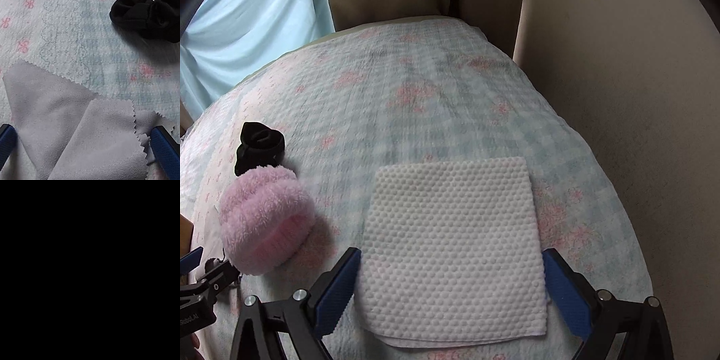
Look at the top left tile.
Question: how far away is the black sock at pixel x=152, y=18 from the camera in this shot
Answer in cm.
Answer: 11.6 centimetres

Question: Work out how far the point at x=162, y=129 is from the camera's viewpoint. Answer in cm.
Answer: 10.3 centimetres

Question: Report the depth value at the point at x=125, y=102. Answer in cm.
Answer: 11.8 centimetres

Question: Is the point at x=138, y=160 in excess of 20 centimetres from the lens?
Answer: No

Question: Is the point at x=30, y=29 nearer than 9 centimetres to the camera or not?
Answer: No

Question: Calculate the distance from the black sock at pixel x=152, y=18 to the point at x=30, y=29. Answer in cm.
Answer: 11.0 centimetres

